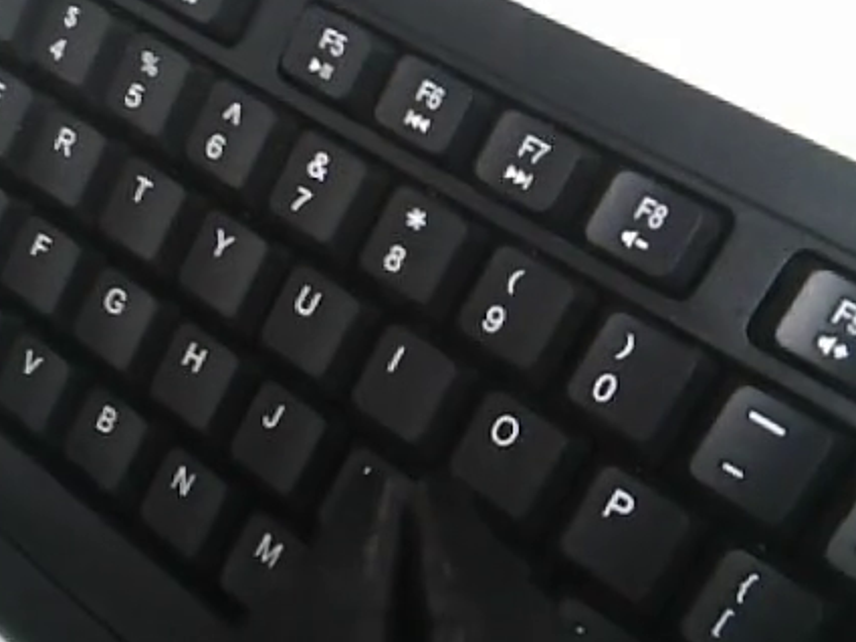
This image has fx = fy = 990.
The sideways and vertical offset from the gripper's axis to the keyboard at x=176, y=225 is 4 centimetres left and 3 centimetres up.
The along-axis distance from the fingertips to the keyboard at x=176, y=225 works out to 7 centimetres.
